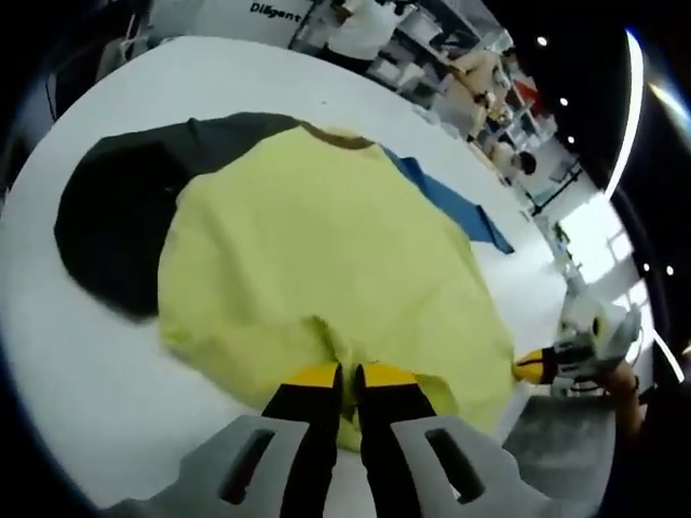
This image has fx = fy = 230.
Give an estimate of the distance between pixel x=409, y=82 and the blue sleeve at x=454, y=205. Around 165.5cm
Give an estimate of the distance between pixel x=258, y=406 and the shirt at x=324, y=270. Around 10.4cm
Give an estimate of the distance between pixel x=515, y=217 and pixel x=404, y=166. Around 78.8cm
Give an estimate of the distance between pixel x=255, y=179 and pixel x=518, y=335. Around 42.2cm
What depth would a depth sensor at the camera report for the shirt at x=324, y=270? Around 16.7cm
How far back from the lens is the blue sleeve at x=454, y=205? Around 38.1cm
